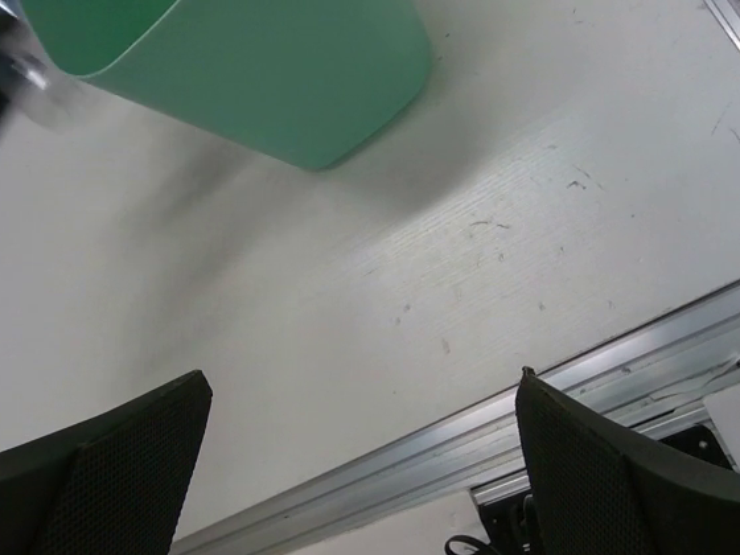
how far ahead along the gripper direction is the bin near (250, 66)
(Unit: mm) around 256 millimeters
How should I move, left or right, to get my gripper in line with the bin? left
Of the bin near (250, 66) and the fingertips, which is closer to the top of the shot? the bin near (250, 66)
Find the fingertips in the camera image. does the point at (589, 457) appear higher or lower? lower
